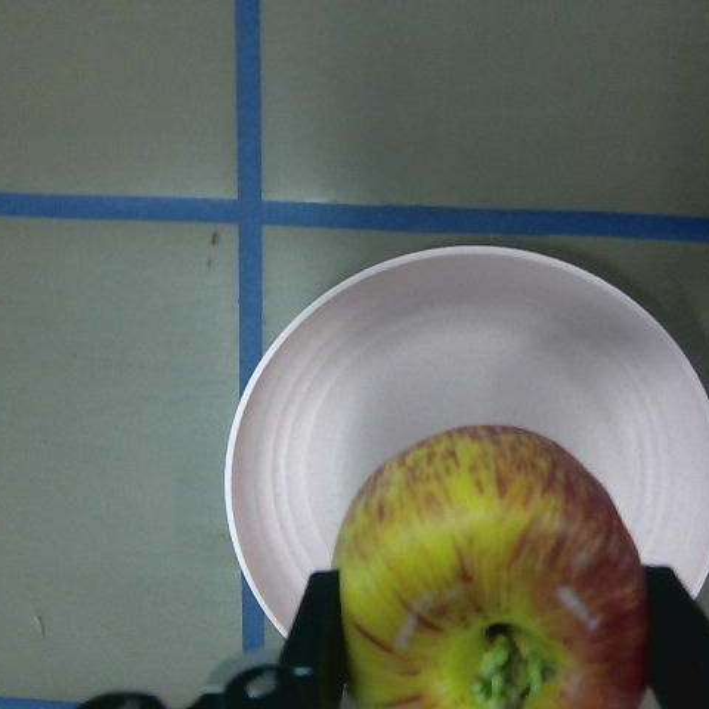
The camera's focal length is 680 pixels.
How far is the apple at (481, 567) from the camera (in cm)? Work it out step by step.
True size ≈ 6.1 cm
Opposite edges: (337, 567), (643, 567)
Size in pixels = 643 − 337 = 306 px
Distance = focal length × true size / size in pixels = 680 × 6.1 / 306 = 13.6 cm
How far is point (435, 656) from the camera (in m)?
0.13
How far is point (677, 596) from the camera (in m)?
0.14
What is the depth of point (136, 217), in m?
0.29
